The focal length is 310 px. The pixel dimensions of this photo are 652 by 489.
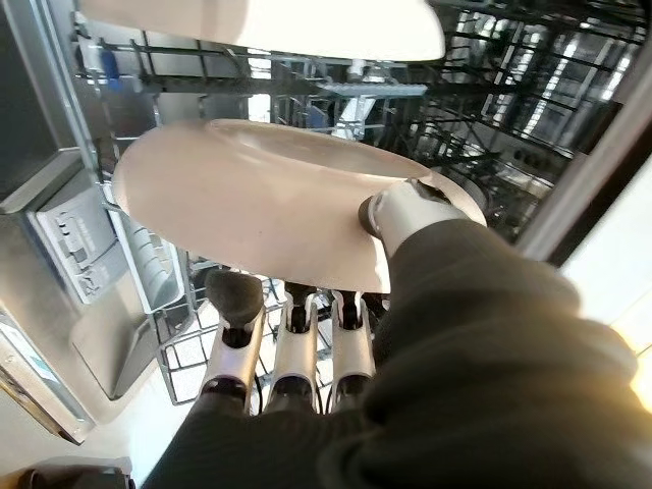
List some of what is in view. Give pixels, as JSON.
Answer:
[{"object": "beige plate", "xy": [256, 199]}]

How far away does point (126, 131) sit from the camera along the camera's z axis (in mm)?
260

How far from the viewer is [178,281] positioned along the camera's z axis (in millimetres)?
341

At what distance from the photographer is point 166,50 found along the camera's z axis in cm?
23.4

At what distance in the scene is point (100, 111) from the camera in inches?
9.39

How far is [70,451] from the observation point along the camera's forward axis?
1.21m

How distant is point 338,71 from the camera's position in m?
0.30

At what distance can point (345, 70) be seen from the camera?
302 millimetres

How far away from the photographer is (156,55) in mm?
232

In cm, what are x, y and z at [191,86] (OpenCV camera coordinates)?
(-9.1, -11.1, 21.4)

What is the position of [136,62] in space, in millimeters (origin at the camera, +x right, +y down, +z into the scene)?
(-133, -132, 221)
